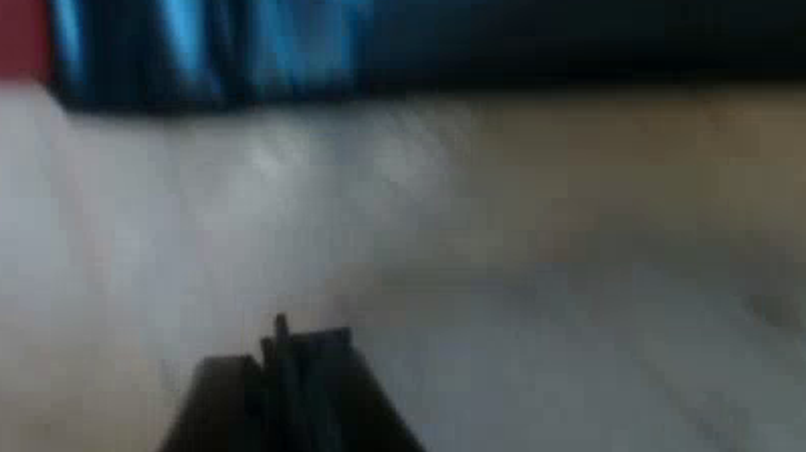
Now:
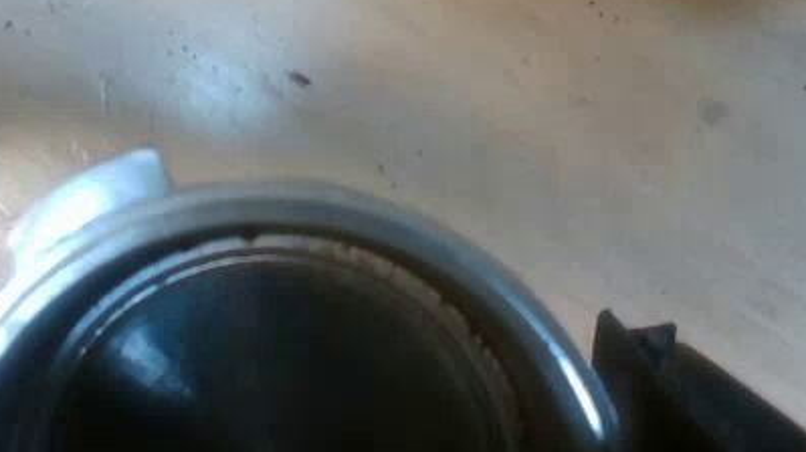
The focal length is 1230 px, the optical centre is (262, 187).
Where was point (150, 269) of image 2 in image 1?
out of view
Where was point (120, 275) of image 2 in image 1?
out of view
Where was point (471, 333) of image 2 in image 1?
moved
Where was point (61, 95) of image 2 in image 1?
out of view
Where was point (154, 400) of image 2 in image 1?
moved
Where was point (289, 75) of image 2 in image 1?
out of view
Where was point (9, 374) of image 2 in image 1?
on the gripper
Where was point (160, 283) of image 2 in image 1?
out of view
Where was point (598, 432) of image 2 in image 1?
moved
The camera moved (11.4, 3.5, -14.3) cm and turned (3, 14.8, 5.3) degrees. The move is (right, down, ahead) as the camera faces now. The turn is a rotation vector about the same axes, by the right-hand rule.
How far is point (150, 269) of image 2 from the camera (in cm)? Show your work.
Same point in image 1: out of view, so can't triangulate
Depth by eye ≈ 10.5 cm
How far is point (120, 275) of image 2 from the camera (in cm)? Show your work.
Same point in image 1: out of view, so can't triangulate
Depth by eye ≈ 10.3 cm
